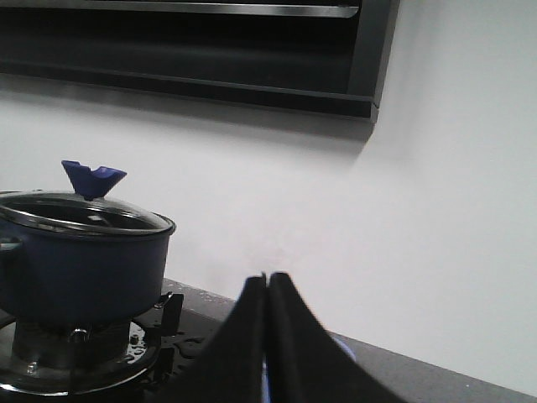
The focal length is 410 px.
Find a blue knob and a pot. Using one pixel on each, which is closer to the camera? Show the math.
Blue knob: at (92, 185), depth ≈ 40.6 cm
Pot: at (82, 255), depth ≈ 35.3 cm
Comparison: 35.3 < 40.6
Closer to the camera: pot
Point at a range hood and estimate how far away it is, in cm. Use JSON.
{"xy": [299, 54], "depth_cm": 57.5}
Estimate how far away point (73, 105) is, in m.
0.769
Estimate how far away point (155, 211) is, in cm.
70.9
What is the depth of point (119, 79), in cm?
65.8
